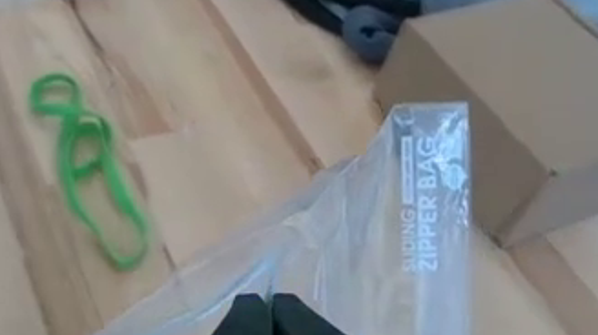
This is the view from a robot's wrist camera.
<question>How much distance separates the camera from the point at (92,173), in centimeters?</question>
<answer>The camera is 26.4cm from the point at (92,173).</answer>
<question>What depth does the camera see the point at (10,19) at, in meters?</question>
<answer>Roughly 0.312m from the viewpoint.</answer>
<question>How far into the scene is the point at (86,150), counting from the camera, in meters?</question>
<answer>It's roughly 0.272m from the lens.</answer>
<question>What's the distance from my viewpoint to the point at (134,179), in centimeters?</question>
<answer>26.8cm or so.</answer>
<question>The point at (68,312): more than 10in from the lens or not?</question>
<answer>no</answer>
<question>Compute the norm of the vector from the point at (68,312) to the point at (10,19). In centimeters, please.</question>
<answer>Looks like 18.0cm.</answer>
